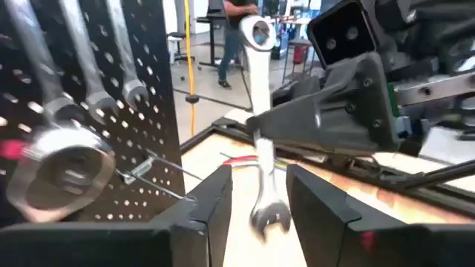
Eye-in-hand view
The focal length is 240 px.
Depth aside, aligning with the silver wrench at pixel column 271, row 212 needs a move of 0.8 centimeters right and 3.1 centimeters down.
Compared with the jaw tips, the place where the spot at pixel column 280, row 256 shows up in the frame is lower.
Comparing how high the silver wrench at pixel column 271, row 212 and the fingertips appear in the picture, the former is lower.
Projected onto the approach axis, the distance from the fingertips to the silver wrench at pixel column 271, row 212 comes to 1.5 centimeters.
